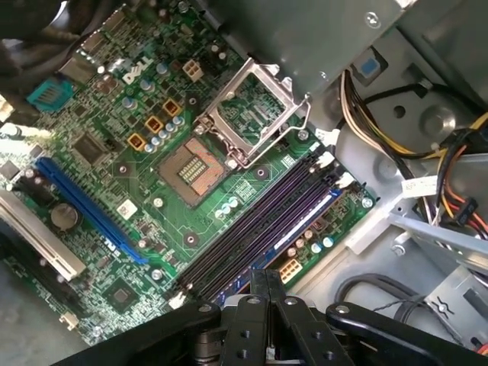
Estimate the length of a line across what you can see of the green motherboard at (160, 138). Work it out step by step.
True span ≈ 24.3 cm
Edge pixels: (29, 285), (237, 54)
Span in the image = √((237 - 29)² + (285 - 54)²) = 311 px
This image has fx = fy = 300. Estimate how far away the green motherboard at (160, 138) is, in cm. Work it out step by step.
Depth = focal length · true span / span in the image = 300 · 24.3 / 311 = 23.4 cm
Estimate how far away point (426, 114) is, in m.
0.240
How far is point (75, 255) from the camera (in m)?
0.235
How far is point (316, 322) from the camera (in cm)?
9.5
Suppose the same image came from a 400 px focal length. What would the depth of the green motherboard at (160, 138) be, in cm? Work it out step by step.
Depth = focal length · true span / span in the image = 400 · 24.3 / 311 = 31.3 cm
